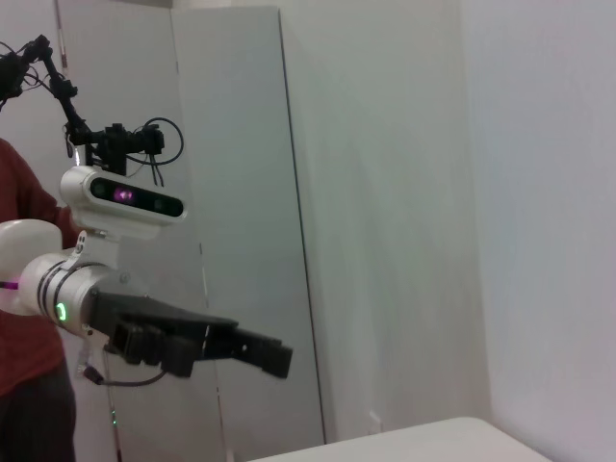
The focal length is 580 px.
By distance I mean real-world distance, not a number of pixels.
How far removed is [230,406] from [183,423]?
0.554ft

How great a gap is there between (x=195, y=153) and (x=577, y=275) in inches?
60.28

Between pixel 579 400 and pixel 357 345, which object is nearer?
pixel 579 400

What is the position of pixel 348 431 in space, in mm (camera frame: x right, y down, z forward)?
(110, 637, 1879)

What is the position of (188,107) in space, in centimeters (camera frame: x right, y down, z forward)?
(-42.4, -42.2, 196.1)

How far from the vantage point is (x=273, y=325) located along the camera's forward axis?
80.47 inches

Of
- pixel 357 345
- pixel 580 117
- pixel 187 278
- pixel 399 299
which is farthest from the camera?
pixel 187 278

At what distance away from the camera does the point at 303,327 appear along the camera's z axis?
2.06 metres

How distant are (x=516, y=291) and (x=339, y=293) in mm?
1060

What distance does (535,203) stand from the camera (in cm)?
69.4

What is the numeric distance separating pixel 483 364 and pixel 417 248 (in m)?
0.31

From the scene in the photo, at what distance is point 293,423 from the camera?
6.823 ft

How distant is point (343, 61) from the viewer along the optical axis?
1596 mm

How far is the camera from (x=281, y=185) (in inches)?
79.36

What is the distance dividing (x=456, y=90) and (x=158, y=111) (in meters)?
1.15

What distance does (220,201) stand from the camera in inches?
78.43

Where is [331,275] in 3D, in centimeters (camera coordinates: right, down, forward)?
(5.4, 13.5, 183.0)

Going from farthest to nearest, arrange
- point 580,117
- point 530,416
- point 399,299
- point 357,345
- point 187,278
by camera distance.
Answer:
point 187,278 > point 357,345 > point 399,299 > point 530,416 > point 580,117

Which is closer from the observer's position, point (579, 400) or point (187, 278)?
point (579, 400)

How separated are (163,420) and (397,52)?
4.739 feet

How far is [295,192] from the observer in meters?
2.03

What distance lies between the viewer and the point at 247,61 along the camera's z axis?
6.497 feet

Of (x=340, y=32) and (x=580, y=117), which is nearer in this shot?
(x=580, y=117)
